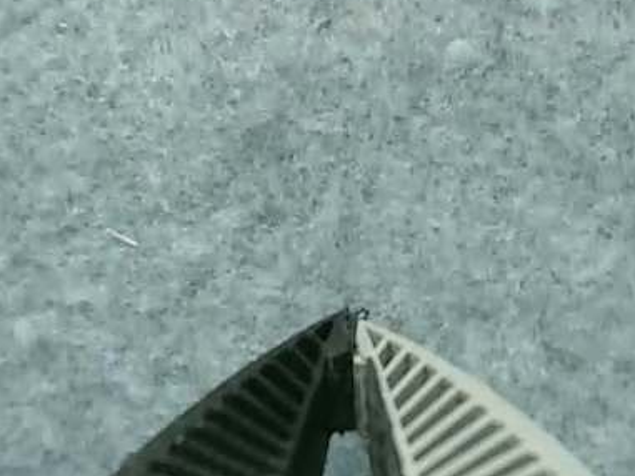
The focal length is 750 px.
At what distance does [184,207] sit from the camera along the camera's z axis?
5.59 inches

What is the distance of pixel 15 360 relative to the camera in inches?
5.70

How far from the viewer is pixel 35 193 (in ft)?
0.483

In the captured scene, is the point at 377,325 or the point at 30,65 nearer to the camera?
the point at 377,325

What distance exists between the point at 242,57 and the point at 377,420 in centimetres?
7.2

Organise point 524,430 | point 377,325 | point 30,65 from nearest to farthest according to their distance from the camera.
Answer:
point 524,430 < point 377,325 < point 30,65

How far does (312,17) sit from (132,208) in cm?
4.9

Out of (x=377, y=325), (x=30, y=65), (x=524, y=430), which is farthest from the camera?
(x=30, y=65)

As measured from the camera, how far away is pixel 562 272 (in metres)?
0.130

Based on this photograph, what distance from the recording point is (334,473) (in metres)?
0.134

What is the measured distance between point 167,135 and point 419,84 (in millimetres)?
48

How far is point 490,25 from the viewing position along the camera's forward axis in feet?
0.440

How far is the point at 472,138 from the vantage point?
13.4 cm

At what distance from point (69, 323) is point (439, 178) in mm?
72

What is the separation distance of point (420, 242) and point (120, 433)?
0.208 feet

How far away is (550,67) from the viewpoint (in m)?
0.132

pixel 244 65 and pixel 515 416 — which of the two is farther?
pixel 244 65

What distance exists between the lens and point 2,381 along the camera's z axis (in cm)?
14.5

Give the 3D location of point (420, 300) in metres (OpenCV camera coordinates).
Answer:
(0.018, 0.011, 0.134)

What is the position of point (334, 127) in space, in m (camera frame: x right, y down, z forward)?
(0.003, -0.020, 0.138)

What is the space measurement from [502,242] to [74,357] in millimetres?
80

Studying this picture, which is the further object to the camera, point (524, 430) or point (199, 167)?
point (199, 167)

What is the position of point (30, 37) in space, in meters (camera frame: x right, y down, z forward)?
(-0.054, -0.038, 0.150)
